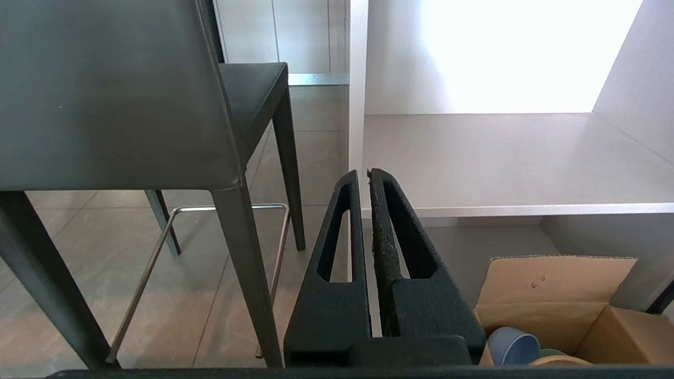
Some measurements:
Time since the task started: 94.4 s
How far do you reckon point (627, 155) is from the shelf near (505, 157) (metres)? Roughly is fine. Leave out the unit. 0.21
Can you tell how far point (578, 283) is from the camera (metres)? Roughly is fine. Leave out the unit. 0.56
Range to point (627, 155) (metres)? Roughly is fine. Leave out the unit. 0.57
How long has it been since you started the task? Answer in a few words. 94.4 seconds
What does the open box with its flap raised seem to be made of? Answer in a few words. Brown cardboard
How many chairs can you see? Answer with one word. One
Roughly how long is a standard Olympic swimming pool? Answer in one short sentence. An Olympic swimming pool is 50 metres long.
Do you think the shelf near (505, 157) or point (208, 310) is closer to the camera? shelf near (505, 157)
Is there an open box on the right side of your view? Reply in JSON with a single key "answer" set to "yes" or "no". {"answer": "yes"}
